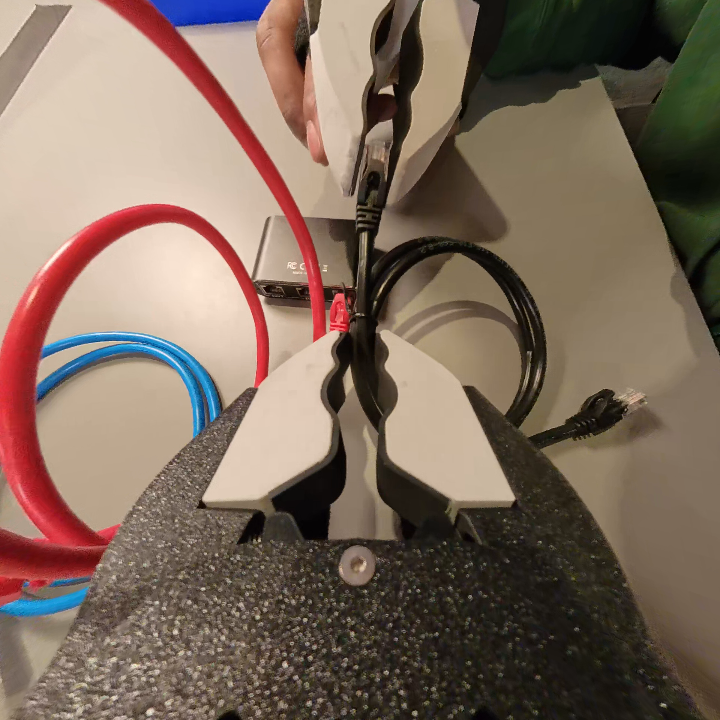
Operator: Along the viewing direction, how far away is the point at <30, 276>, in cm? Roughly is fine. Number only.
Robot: 22
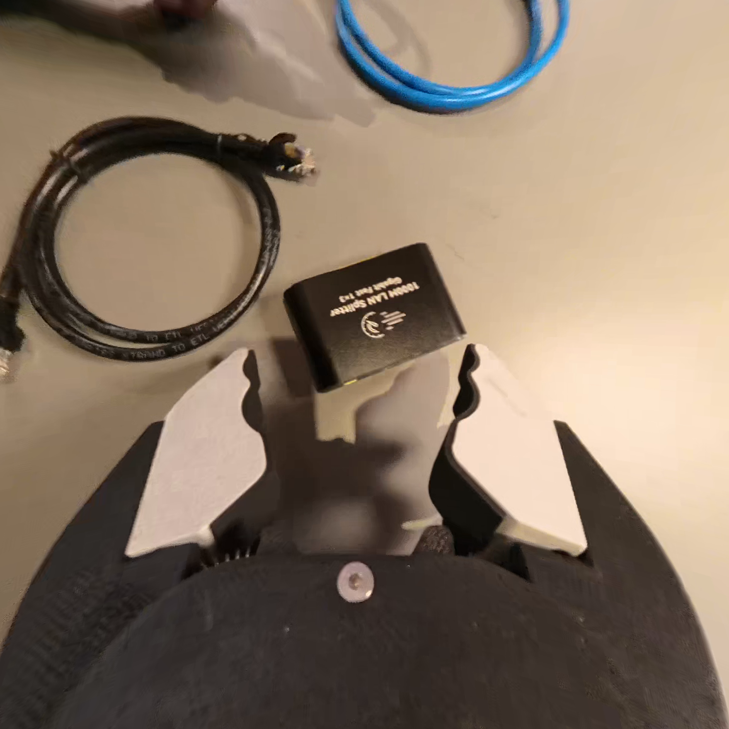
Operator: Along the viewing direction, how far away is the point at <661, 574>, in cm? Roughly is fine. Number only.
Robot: 5
